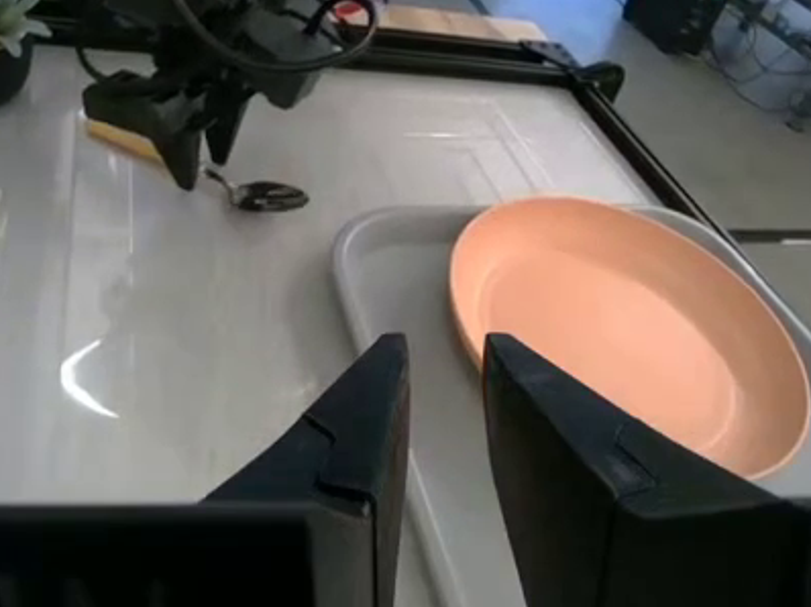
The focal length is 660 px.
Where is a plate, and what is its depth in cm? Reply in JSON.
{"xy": [579, 278], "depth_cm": 50.6}
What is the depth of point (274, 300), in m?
0.427
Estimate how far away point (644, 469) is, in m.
0.063
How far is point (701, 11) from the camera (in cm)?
340.9
